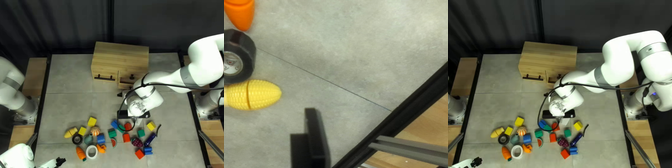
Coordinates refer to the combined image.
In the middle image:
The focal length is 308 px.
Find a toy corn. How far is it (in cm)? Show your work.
Pixel: (250, 95)
Opposite edges: (249, 80), (249, 109)
Size in the image = 109 − 80 = 29 px
Actual size ≈ 3.5 cm
Depth = focal length × actual size / size in the image = 308 × 3.5 / 29 = 37.2 cm
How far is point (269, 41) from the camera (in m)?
0.348
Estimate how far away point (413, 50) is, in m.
0.351
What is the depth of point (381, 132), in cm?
43.1
